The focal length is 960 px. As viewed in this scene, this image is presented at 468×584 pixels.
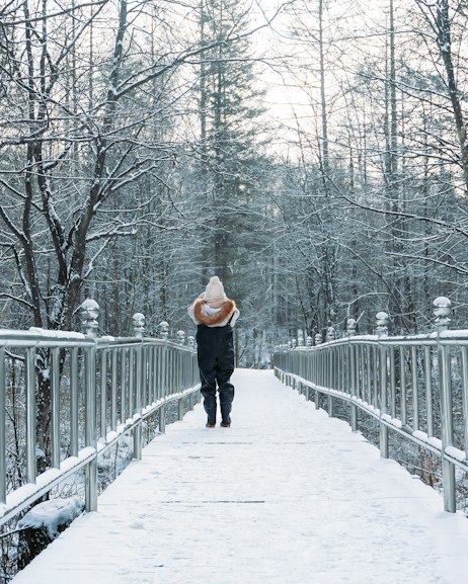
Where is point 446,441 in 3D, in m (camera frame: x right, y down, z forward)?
(1.24, 0.86, 5.78)

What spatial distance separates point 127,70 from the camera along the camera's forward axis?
1361 centimetres

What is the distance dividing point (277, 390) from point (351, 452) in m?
16.3

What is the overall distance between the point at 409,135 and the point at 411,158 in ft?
4.52

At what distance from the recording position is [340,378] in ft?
43.4

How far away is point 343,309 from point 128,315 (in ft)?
25.5

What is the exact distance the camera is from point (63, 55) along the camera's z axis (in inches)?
457

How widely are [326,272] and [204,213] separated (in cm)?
739

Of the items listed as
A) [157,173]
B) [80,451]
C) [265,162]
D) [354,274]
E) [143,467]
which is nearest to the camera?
[80,451]

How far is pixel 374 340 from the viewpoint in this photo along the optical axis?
29.6 ft

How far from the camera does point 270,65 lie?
8890mm

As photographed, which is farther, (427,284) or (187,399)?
(427,284)

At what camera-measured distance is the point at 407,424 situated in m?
7.46

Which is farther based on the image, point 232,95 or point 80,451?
point 232,95

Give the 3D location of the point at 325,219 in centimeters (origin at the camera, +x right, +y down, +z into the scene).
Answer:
(274, -219, 2860)

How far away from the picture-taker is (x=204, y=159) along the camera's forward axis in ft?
48.3

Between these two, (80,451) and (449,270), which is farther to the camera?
(449,270)

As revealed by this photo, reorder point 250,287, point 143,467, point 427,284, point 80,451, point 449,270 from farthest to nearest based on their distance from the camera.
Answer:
1. point 250,287
2. point 427,284
3. point 449,270
4. point 143,467
5. point 80,451

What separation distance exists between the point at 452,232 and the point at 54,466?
9.37 meters

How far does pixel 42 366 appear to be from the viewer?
43.5 feet

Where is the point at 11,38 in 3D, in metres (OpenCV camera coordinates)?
(-2.73, -3.09, 11.42)

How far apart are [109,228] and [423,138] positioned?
549 cm

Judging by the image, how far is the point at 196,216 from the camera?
1935cm
